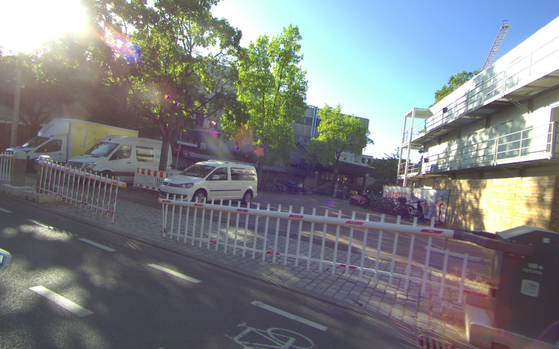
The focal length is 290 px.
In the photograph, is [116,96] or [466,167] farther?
[116,96]

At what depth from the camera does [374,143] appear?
3551 centimetres

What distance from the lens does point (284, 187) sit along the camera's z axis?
84.8 feet

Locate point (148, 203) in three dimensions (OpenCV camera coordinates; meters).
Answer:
(-4.98, 0.77, 10.77)

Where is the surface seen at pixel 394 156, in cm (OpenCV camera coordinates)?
(1424, -306, 3594)

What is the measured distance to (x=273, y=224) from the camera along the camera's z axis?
30.4ft

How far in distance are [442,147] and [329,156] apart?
14318mm

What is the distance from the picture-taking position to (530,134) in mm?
11829

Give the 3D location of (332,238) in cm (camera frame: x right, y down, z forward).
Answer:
(150, 156, 836)

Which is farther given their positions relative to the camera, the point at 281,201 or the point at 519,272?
the point at 281,201

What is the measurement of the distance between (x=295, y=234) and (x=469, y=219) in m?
9.96

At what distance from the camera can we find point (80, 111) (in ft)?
66.2

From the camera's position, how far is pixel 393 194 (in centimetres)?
2131

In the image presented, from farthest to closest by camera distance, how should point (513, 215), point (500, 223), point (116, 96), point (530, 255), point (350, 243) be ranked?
point (116, 96) > point (500, 223) > point (513, 215) > point (350, 243) > point (530, 255)

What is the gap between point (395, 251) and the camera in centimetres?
749

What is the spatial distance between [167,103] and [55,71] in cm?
476

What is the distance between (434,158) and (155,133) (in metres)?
24.5

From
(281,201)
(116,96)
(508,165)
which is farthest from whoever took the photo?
(116,96)

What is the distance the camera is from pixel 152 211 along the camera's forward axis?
9.56m

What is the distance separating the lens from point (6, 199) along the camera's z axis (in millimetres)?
8668

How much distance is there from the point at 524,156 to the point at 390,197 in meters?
9.99

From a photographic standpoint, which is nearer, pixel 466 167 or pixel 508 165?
pixel 508 165

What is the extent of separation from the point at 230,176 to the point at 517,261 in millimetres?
10352
